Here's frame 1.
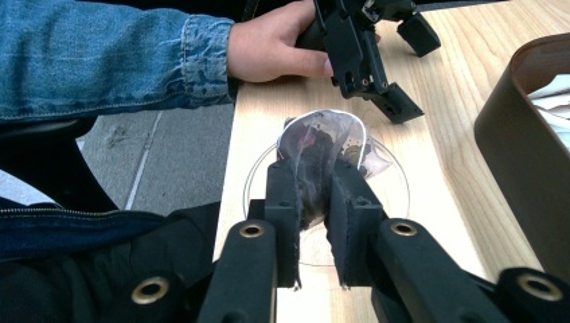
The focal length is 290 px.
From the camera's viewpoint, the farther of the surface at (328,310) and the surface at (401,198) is the surface at (401,198).
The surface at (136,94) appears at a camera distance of 273 mm.
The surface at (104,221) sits 327 mm from the camera.
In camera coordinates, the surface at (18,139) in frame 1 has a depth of 268 mm.
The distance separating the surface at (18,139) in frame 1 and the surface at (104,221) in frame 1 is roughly 114 mm.
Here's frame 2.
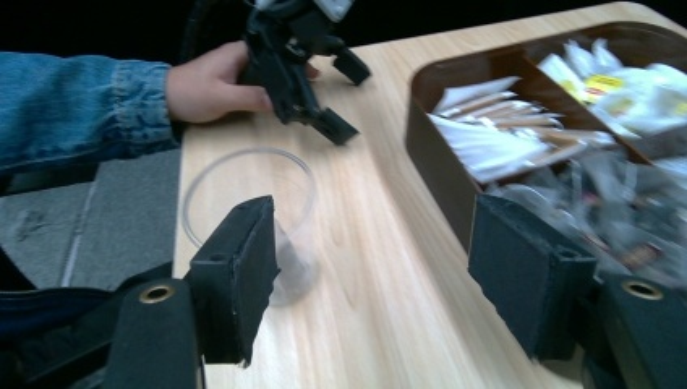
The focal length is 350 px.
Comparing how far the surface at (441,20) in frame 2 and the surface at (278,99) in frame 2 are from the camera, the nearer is the surface at (278,99) in frame 2.
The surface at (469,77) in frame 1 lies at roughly 275 mm from the camera.
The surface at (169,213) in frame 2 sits 1123 mm from the camera.
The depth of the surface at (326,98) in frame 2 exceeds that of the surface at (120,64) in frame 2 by 65 mm.
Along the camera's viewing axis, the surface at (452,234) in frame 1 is 198 mm out.
